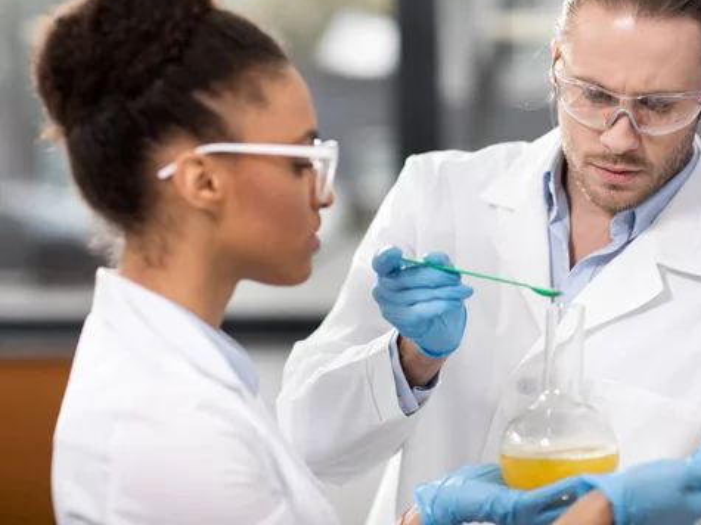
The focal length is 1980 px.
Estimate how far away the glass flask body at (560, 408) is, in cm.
141.9
